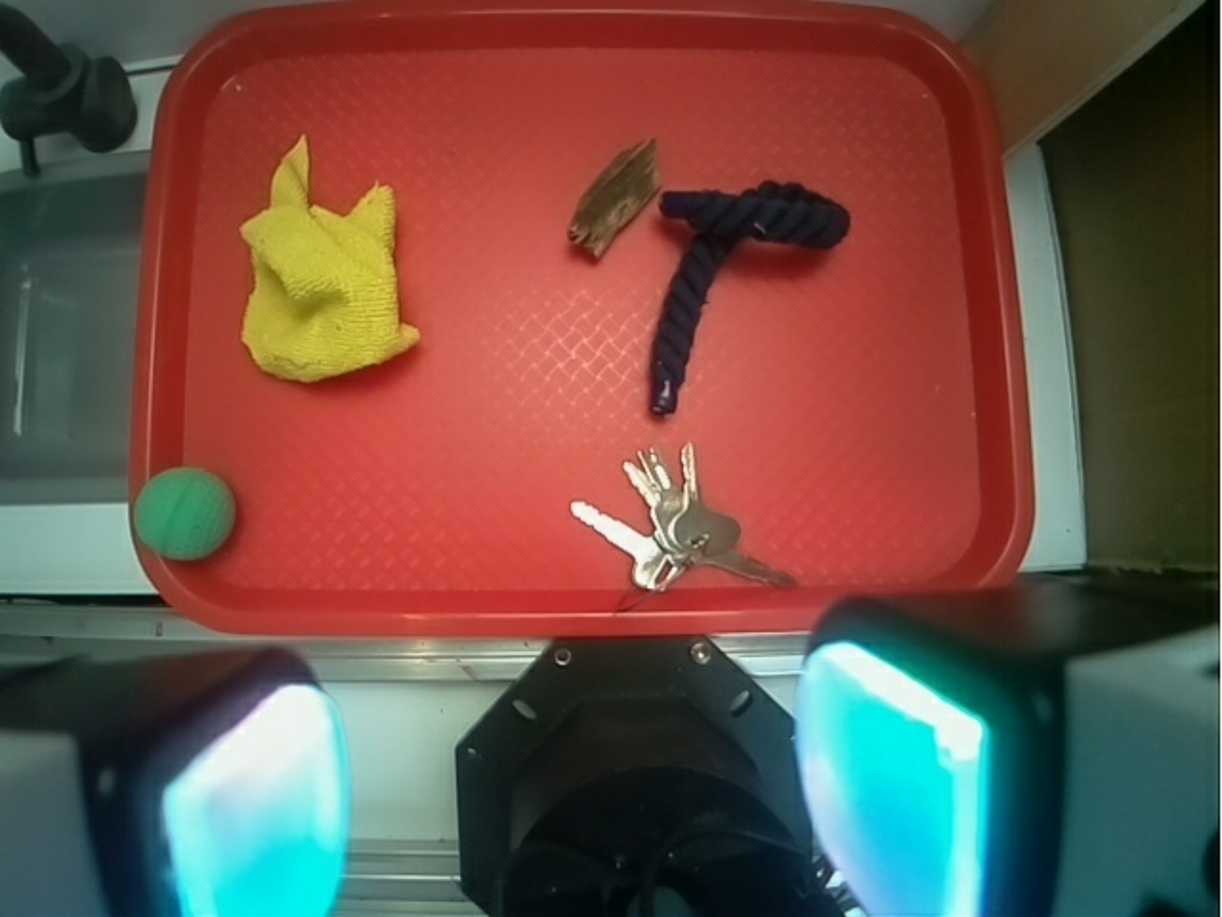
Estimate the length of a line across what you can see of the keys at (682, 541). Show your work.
True size ≈ 5.0 cm
Edges: (632, 579), (723, 512)
Size in the image = sqrt((723 - 632)^2 + (579 - 512)^2) = 113 px
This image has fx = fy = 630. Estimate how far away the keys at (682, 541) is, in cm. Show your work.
Distance from the camera = focal length * true size / size in the image = 630 * 5.0 / 113 = 27.9 cm
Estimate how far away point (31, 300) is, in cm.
28.7
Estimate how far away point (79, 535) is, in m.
0.280
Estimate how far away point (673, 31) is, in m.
0.293
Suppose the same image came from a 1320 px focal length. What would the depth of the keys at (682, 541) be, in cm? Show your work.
Distance from the camera = focal length * true size / size in the image = 1320 * 5.0 / 113 = 58.4 cm
